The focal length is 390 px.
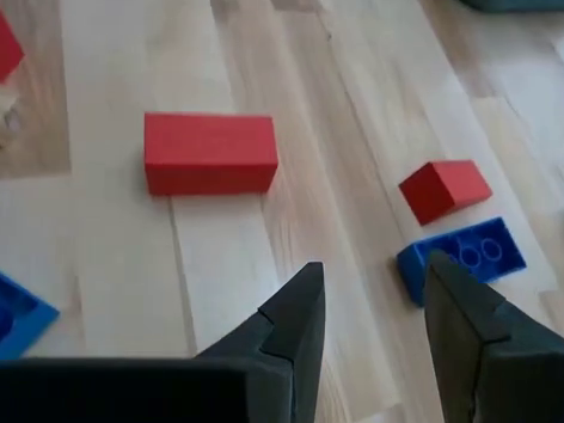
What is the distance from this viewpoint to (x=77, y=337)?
0.17 metres

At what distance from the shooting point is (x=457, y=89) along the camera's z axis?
0.925ft

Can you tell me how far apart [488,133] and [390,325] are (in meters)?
0.17

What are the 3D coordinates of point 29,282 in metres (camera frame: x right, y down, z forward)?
(-0.106, 0.030, 0.174)

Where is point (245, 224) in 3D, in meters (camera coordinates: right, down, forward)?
(-0.018, 0.007, 0.204)

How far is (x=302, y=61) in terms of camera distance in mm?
260

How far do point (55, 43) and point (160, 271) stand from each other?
14.6 cm

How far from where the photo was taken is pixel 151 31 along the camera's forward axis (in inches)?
9.63

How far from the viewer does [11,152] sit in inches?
7.73

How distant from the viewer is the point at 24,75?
21.5 centimetres

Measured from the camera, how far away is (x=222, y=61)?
246 millimetres

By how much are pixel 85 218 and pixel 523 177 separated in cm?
27.3

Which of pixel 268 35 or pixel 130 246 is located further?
pixel 268 35

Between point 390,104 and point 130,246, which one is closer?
point 130,246

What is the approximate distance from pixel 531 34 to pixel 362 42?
18.2 centimetres

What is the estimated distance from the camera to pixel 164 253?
0.19 metres

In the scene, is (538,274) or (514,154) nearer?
(538,274)
